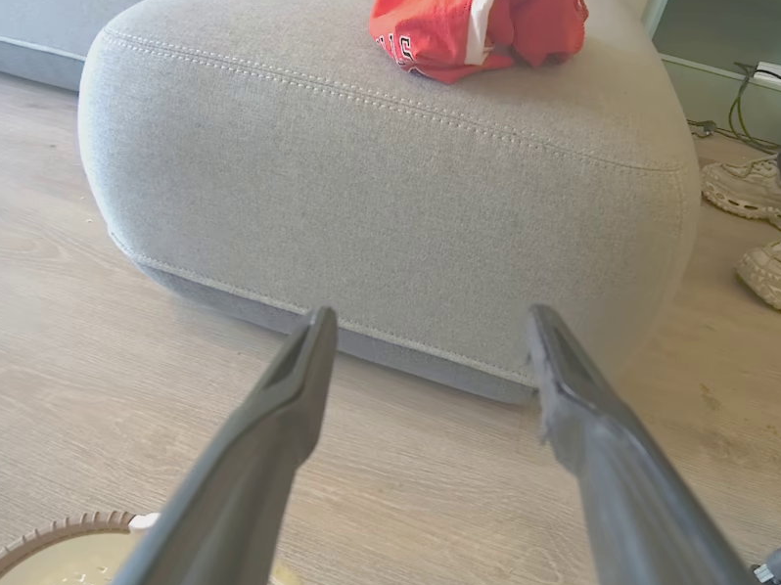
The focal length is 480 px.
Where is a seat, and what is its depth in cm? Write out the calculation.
Pixel: (371, 188)
Endpoints: (78, 117), (697, 209)
Size in pixels = sqrt((697 - 78)**2 + (209 - 117)**2) = 626 px
Real size ~ 53.0 cm
Distance from the camera = focal length * real size / size in pixels = 480 * 53.0 / 626 = 40.6 cm
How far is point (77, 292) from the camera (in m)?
0.579
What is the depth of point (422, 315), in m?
0.438
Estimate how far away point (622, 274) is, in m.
0.373
